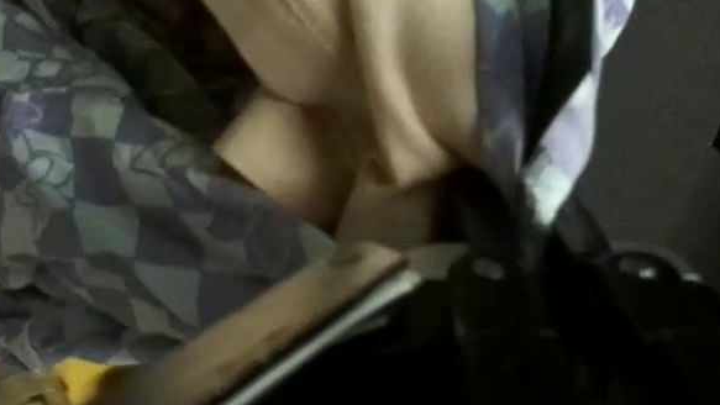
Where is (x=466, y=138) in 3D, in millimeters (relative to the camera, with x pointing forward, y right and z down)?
(155, 18, -11)

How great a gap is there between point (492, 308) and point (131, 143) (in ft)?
0.344

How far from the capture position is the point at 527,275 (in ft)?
0.423

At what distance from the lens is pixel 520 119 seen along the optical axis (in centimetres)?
15.1

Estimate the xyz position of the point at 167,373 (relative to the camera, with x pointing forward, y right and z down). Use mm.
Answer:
(105, -22, 19)

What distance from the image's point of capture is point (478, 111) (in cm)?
15.3

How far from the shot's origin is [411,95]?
0.155 meters

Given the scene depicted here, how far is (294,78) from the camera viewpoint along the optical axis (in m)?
0.166

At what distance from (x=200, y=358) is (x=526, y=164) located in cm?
6.8

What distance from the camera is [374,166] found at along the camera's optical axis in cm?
16.6

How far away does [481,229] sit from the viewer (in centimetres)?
15.0

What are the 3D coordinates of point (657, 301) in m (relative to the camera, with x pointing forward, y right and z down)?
(0.121, 0.039, 0.013)

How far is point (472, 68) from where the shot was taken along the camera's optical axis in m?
0.152

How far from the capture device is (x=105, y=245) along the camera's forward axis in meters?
0.198

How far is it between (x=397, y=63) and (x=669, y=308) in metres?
0.061

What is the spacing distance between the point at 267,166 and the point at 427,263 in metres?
0.048
